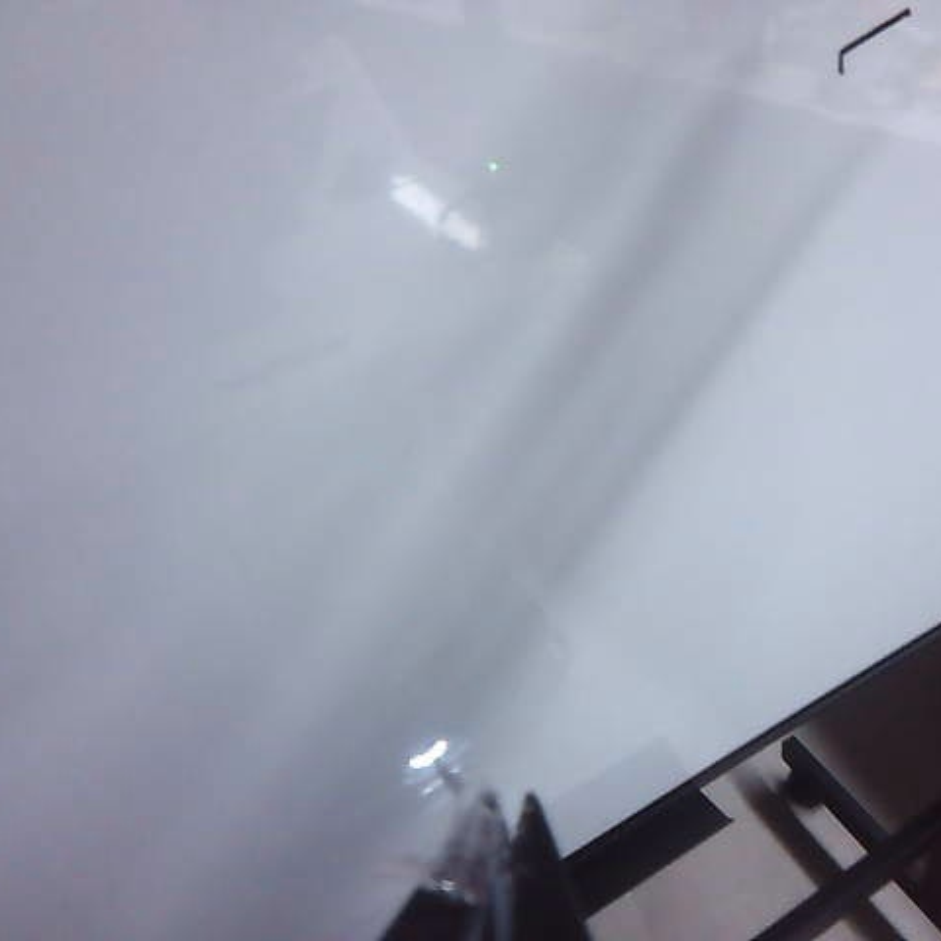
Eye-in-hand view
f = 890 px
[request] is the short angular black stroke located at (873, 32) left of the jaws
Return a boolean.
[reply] false
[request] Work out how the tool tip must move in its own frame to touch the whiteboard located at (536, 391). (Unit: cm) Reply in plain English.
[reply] Measured from the fingertips in the end effector's frame, the whiteboard located at (536, 391) lies 1.5 cm left, 6.1 cm down and 25.3 cm forward.
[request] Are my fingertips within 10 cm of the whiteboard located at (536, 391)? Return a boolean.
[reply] false
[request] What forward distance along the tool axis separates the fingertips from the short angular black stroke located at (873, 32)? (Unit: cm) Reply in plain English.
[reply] In the pointing direction, the distance still to close between the jaws and the short angular black stroke located at (873, 32) is 31.4 cm.
